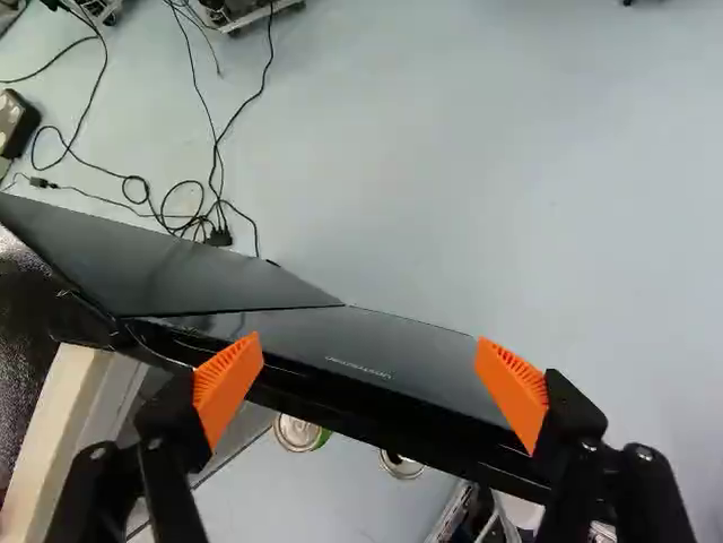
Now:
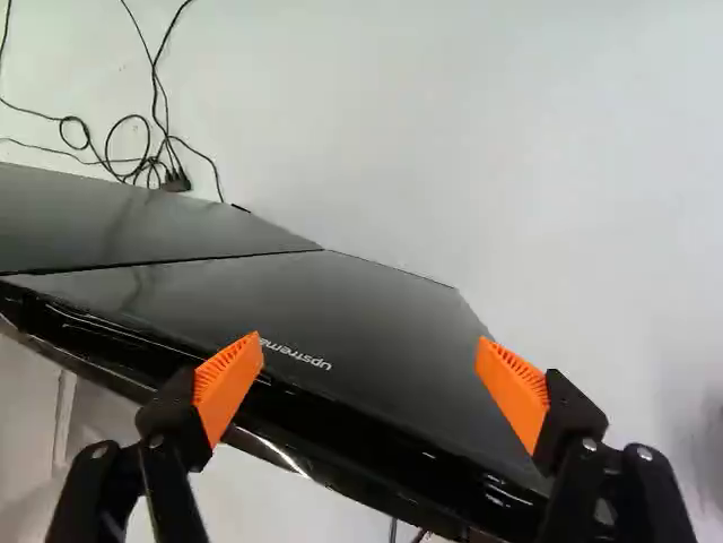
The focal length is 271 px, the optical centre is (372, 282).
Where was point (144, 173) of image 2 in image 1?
[192, 228]
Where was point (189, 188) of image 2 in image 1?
[230, 243]
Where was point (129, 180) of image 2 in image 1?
[178, 233]
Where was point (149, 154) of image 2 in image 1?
[200, 213]
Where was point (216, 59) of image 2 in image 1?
[270, 144]
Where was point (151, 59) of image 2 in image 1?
[215, 138]
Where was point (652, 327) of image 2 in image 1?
[662, 400]
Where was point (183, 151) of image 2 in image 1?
[231, 213]
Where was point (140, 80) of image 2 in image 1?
[202, 154]
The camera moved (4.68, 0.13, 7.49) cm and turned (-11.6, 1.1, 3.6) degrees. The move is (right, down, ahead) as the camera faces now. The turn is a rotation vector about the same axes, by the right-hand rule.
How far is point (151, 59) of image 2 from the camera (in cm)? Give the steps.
In image 1: (215, 138)
Lens distortion: too large to triangulate
Estimated depth ≈ 99.8 cm
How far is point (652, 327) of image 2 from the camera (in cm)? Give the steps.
In image 1: (662, 400)
Lens distortion: too large to triangulate
Estimated depth ≈ 80.5 cm
